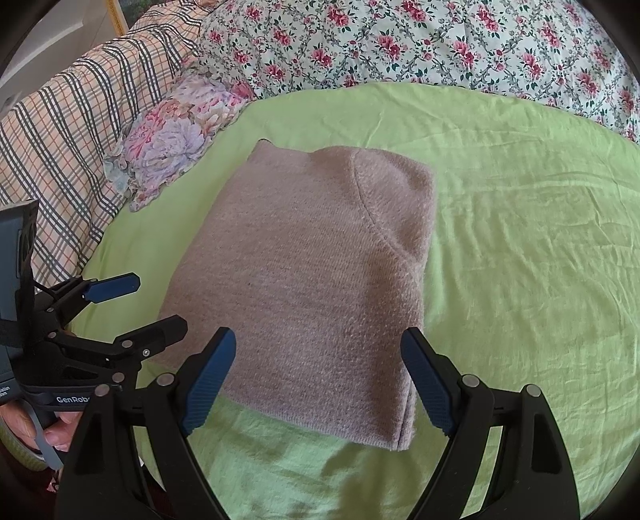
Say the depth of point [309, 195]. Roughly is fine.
9 in.
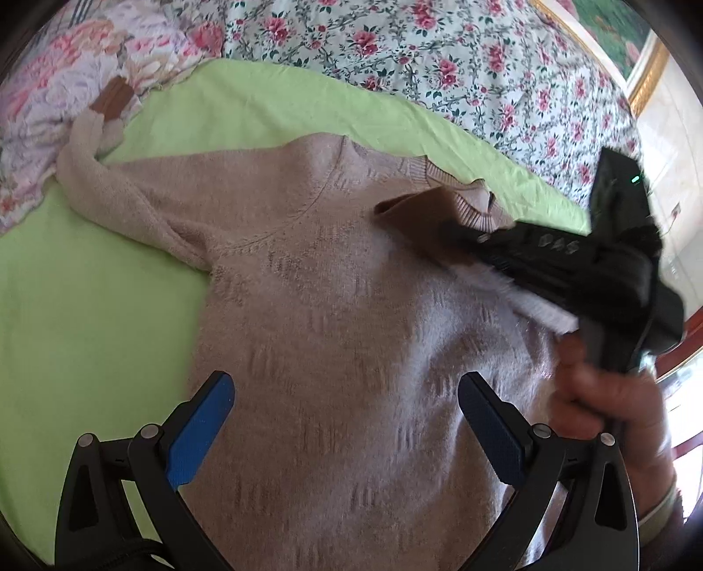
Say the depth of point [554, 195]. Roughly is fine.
17 in.
